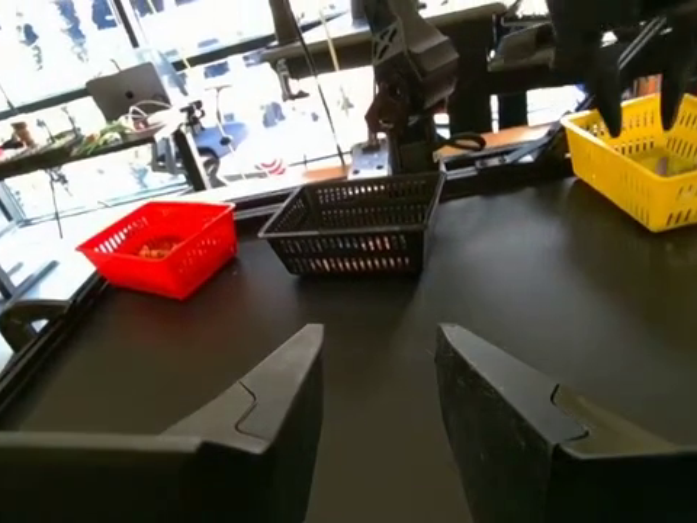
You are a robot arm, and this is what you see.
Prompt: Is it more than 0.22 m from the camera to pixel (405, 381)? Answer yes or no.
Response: Yes.

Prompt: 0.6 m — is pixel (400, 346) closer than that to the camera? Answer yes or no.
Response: Yes.

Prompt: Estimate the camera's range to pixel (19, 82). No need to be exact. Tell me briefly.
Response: Somewhere near 2.92 m.

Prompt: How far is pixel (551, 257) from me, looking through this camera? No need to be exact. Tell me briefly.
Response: It's 0.39 m away.

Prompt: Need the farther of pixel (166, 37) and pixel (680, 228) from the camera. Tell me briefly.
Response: That's pixel (166, 37).

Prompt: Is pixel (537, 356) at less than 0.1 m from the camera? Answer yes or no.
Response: No.

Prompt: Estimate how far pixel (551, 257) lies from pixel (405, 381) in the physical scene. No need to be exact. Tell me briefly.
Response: They're about 0.17 m apart.

